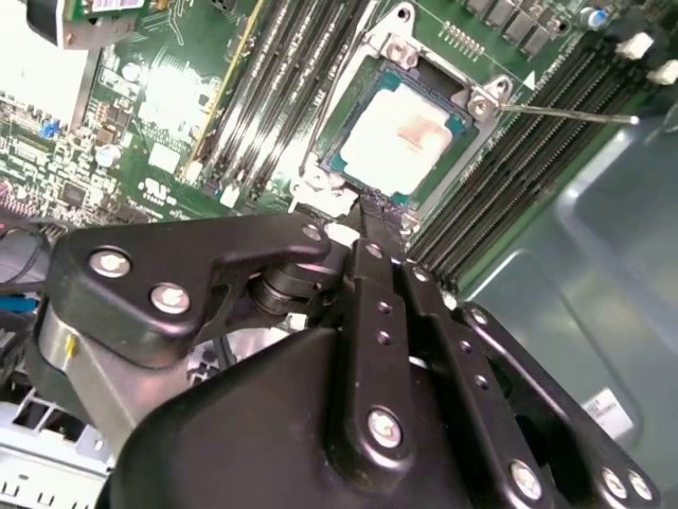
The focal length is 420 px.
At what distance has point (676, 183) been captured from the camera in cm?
17.0

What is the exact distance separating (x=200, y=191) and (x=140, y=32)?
0.254ft

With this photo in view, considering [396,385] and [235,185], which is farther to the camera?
[235,185]

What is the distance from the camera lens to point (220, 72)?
0.626 ft

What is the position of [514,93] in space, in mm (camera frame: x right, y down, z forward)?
(82, -74, 194)

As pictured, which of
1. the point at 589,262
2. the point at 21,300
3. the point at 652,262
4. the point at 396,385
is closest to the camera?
the point at 396,385

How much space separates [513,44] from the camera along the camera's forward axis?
18.2 centimetres

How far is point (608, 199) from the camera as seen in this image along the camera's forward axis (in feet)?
0.64

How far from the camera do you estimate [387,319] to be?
0.291 ft

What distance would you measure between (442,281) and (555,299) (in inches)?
2.54

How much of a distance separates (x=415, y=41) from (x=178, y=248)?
15.0 cm

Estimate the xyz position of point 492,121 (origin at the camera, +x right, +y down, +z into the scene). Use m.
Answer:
(0.074, -0.063, 0.200)

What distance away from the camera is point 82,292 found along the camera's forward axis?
0.209 feet

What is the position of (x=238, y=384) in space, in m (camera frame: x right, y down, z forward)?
(-0.015, 0.020, 0.065)

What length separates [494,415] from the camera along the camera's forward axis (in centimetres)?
7.6

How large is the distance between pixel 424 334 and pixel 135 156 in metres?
0.18

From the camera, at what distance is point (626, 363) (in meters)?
0.15

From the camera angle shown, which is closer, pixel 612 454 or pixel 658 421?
pixel 612 454

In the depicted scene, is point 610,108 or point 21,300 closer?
point 610,108

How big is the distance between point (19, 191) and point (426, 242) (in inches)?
8.77

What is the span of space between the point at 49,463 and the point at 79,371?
209 mm

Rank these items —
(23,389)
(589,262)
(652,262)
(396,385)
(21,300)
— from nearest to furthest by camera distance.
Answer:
(396,385), (652,262), (589,262), (23,389), (21,300)

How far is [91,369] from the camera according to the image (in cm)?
6.6
